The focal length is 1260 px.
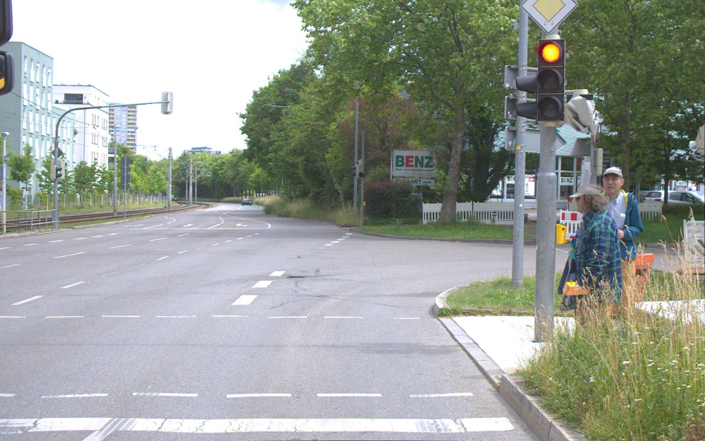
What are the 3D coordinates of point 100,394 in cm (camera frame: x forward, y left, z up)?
(996, 198, -140)

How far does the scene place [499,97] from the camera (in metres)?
47.6

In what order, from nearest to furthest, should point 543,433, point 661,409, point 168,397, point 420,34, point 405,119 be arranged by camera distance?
point 661,409 → point 543,433 → point 168,397 → point 420,34 → point 405,119

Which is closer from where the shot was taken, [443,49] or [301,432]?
[301,432]

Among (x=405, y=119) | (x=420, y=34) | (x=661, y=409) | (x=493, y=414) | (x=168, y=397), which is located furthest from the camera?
(x=405, y=119)

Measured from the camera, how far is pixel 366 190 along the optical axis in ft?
205

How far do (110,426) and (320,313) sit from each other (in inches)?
329

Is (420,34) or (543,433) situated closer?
(543,433)

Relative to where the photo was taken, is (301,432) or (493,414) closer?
(301,432)

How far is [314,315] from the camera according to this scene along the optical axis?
647 inches

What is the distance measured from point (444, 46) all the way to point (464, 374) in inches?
1789

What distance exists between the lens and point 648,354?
7.58 m

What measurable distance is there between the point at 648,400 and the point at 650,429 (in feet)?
0.82

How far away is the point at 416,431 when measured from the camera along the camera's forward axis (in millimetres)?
8405

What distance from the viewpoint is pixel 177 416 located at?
353 inches

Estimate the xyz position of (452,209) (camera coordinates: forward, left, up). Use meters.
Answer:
(54.22, -4.40, 0.29)

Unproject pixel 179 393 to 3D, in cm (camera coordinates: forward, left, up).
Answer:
(993, 135, -139)

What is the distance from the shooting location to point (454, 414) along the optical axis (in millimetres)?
9087

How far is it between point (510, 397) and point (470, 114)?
42430mm

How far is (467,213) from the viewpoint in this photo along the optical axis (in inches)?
2013

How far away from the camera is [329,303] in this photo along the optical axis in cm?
1813

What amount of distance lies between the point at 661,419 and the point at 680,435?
0.13 m

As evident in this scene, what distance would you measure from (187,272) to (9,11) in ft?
61.6
